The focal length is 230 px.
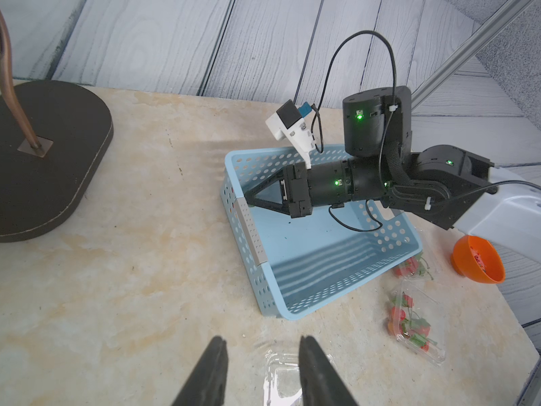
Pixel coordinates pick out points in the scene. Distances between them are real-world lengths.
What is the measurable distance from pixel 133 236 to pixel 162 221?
0.038m

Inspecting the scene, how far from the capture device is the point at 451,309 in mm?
489

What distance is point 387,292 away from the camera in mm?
427

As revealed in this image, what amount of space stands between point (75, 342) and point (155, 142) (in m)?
0.252

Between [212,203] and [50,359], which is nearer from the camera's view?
[50,359]

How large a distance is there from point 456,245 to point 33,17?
32.43 inches

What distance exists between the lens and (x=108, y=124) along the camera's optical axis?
295 mm

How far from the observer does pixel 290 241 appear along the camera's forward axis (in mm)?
371

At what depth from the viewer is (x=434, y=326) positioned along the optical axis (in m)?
0.416

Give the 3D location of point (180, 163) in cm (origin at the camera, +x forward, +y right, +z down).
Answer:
(34.4, -14.0, -5.6)

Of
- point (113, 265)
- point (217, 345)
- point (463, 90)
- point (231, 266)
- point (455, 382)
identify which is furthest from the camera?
point (463, 90)

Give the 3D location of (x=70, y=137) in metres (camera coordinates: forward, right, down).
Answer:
(0.265, -0.248, -0.076)

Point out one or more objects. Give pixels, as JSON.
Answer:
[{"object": "clear container", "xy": [283, 376]}]

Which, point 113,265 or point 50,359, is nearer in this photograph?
point 50,359

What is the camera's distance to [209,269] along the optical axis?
0.971 feet

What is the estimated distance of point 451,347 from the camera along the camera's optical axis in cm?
44.3

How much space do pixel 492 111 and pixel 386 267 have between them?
1.912 feet

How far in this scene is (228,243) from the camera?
324 millimetres
